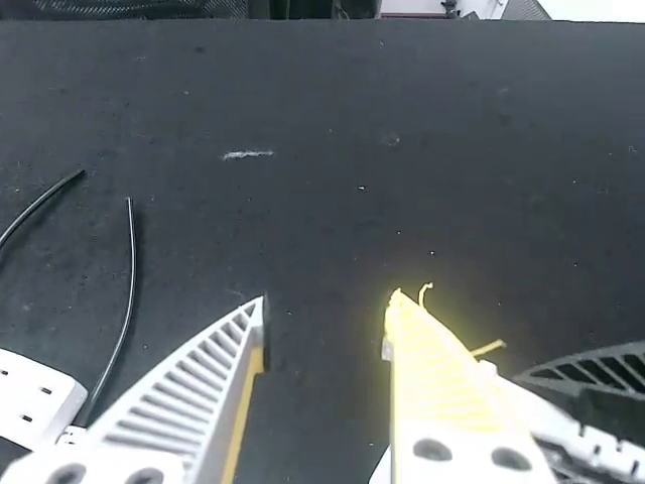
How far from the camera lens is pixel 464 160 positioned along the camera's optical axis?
32.0 cm

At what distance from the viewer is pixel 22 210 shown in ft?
0.894

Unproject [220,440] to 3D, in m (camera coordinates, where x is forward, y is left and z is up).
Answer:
(0.083, 0.016, -0.037)

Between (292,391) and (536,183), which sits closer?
(292,391)

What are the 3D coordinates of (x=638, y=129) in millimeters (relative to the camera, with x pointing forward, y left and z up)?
(350, -250, 80)

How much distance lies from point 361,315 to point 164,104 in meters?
0.214

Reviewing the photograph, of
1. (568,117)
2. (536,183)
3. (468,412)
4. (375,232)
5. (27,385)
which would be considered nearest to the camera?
(468,412)

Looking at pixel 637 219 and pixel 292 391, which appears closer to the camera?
pixel 292 391

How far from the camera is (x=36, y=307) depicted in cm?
23.5

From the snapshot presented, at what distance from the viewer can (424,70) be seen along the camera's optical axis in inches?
15.04

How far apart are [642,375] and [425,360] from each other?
5.2 cm

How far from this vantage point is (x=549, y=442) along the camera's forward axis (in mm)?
106

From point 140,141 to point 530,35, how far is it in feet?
1.165

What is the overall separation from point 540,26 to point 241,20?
27.9 centimetres

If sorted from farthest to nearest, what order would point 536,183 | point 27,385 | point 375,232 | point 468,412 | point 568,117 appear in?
point 568,117 → point 536,183 → point 375,232 → point 27,385 → point 468,412

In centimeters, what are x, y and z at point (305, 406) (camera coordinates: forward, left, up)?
(21.4, 0.2, -8.0)

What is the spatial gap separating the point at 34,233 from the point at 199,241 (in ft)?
0.305

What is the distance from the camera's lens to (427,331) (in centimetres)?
10.3

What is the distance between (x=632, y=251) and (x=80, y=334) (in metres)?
0.316

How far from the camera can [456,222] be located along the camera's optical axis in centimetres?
28.6

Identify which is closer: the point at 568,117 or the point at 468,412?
the point at 468,412

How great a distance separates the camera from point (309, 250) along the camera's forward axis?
26.6cm

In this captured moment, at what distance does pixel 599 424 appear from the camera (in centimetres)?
10.5
